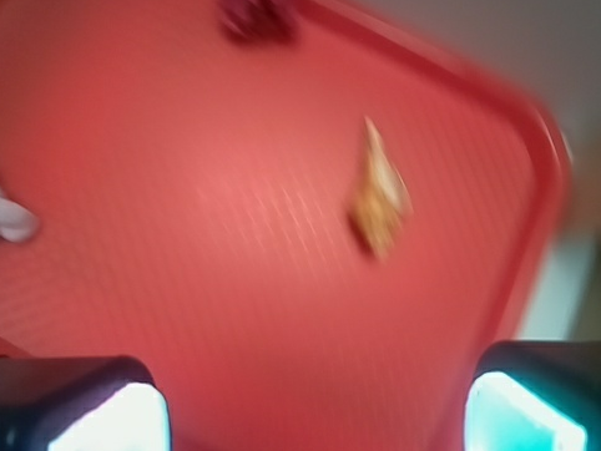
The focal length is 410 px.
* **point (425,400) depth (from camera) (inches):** 11.0
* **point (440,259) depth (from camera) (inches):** 11.6
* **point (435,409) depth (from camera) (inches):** 10.9
